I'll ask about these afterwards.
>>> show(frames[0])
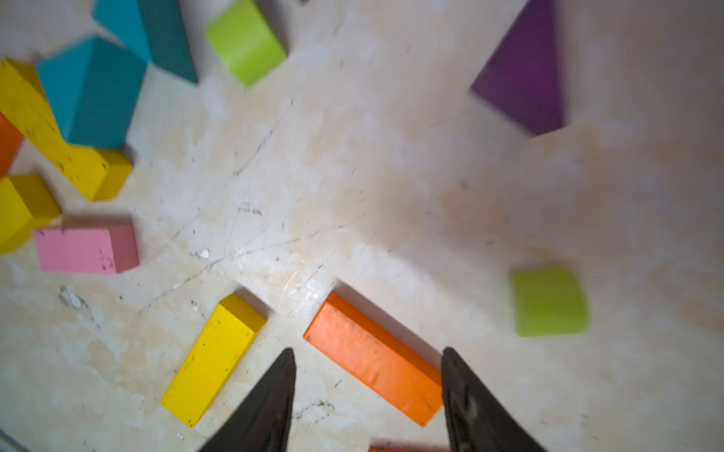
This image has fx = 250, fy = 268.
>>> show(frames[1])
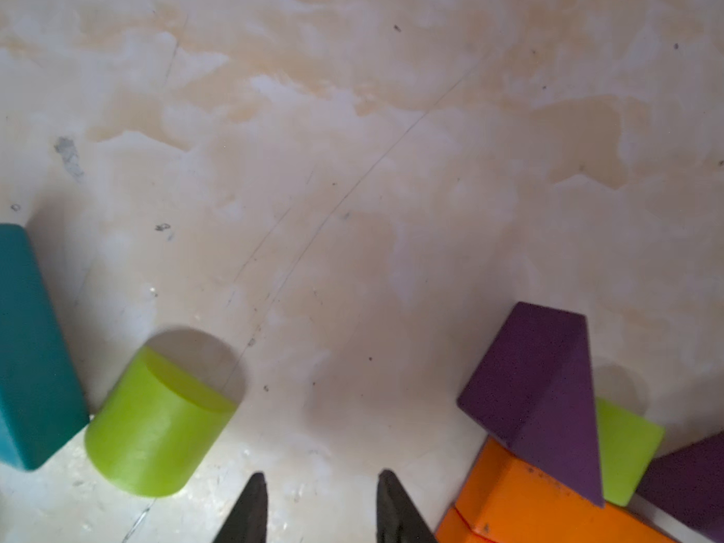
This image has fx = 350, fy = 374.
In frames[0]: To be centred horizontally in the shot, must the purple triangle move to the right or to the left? Left
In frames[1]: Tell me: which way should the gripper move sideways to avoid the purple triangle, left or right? Left
